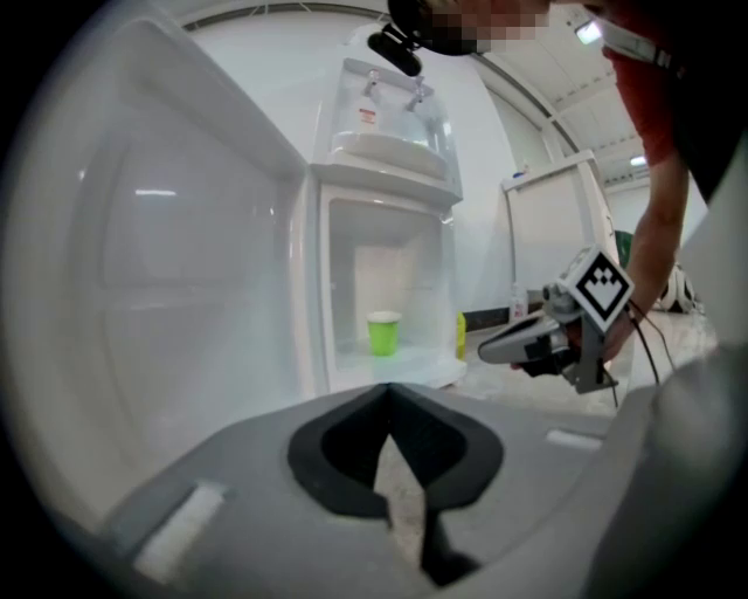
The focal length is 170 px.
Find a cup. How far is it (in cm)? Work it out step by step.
Pixel: (383, 334)
Edges: (368, 334), (397, 334)
Span in pixels = 397 − 368 = 29 px
Actual span ≈ 5.6 cm
Depth = focal length × actual span ÷ span in pixels = 170 × 5.6 ÷ 29 = 32.8 cm
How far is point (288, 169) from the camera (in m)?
0.186
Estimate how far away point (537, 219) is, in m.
0.671
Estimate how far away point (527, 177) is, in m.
0.706
